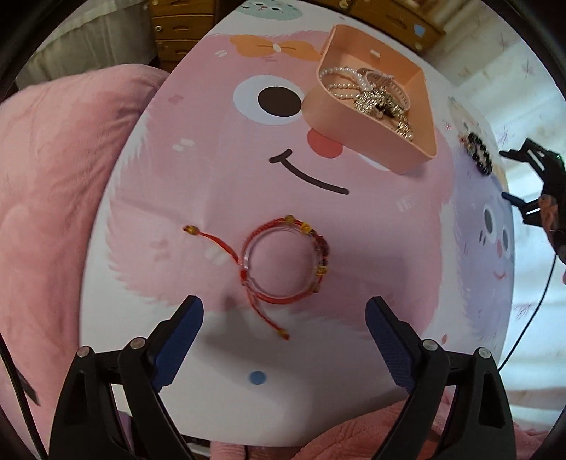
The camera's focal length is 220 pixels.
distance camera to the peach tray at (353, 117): 143 mm
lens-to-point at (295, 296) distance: 155 mm
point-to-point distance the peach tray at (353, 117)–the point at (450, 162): 199 mm
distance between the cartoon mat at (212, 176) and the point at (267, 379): 160 mm
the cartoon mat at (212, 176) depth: 153 mm
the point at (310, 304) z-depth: 157 mm
